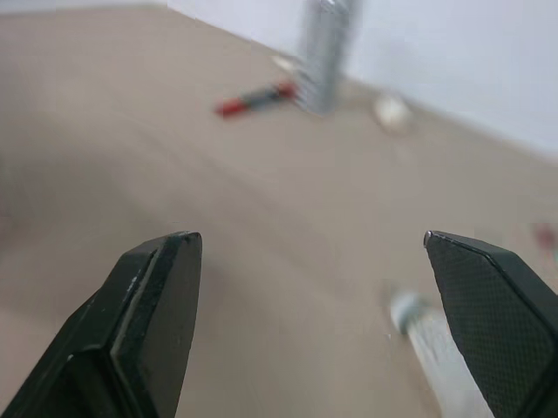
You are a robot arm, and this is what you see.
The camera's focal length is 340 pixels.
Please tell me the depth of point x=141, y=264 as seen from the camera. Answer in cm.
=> 7.1cm
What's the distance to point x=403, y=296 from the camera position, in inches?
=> 8.9in
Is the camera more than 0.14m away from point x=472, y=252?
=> nope
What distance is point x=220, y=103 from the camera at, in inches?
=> 16.0in
